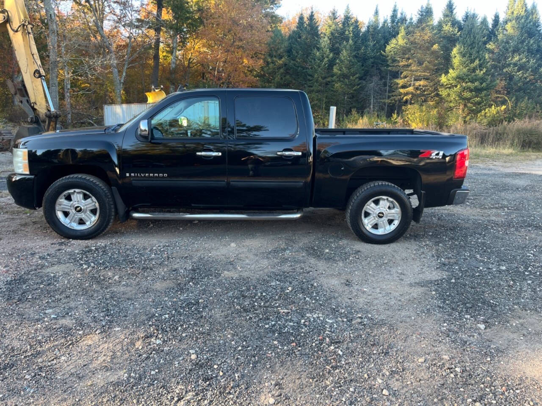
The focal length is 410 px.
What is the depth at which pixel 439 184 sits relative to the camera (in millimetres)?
5297

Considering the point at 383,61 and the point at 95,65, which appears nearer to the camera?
the point at 95,65

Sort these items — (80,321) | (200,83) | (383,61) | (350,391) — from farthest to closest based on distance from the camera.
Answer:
(383,61)
(200,83)
(80,321)
(350,391)

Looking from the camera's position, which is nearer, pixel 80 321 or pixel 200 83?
pixel 80 321

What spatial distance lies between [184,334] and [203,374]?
53 cm

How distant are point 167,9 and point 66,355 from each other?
31544 mm

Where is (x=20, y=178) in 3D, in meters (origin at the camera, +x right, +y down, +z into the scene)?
(-3.21, -0.31, 5.22)

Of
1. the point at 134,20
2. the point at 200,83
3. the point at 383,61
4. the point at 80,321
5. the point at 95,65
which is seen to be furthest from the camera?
the point at 383,61

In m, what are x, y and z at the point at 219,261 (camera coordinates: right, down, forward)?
(-0.59, 0.67, 4.68)

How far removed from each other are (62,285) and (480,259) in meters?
4.62

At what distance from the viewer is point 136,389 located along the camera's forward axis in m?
2.54

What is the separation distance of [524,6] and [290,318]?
69.6 metres

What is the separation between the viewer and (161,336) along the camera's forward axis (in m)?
3.13

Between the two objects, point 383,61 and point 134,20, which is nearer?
point 134,20

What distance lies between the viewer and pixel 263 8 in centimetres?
4069

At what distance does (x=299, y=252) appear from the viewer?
503 centimetres

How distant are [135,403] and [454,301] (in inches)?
113

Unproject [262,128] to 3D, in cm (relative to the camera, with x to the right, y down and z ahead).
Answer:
(-11, -95, 523)

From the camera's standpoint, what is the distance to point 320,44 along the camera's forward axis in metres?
45.6

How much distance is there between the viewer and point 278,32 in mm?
42719

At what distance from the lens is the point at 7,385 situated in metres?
2.55

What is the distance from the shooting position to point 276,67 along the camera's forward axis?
41719 mm

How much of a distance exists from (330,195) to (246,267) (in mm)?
1599
